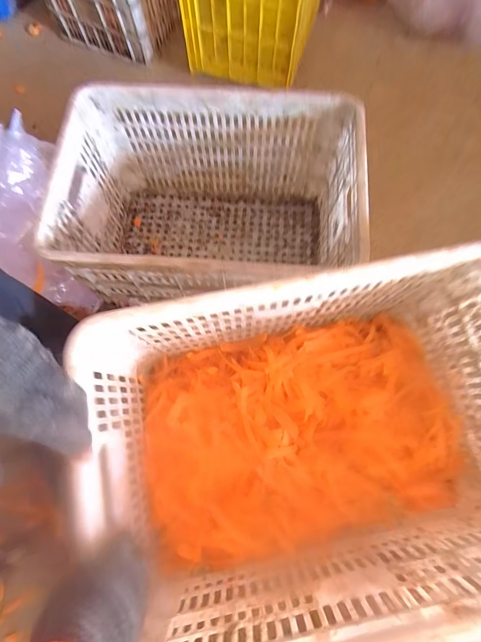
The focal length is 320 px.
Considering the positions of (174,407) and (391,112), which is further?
(391,112)

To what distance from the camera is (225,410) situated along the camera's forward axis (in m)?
0.59

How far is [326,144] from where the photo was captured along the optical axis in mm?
670

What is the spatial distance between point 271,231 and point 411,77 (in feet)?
2.00

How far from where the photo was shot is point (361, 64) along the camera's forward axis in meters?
0.86

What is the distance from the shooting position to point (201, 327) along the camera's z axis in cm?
52.0

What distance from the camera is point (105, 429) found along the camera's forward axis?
17.14 inches

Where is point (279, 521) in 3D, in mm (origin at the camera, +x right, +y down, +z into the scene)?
(64, 328, 523)

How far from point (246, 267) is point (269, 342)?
211 millimetres

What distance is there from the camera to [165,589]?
49.2 cm

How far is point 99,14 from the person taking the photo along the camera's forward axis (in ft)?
3.28

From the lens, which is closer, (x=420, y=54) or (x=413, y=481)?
(x=413, y=481)

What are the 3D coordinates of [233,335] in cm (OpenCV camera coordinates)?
(-1.4, 2.9, 62.6)

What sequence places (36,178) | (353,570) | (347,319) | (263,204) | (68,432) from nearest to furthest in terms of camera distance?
(68,432)
(353,570)
(36,178)
(347,319)
(263,204)

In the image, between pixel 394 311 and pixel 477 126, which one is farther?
pixel 477 126

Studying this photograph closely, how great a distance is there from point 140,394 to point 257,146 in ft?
1.83

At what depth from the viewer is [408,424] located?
23.59 inches

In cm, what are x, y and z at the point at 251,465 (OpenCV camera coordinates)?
(1.9, 25.1, 55.4)

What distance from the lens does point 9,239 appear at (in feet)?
1.76

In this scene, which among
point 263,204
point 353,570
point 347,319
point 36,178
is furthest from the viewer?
point 263,204

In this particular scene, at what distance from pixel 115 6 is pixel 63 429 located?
3.952 ft

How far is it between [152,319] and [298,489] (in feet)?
1.26

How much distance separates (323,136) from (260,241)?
258mm
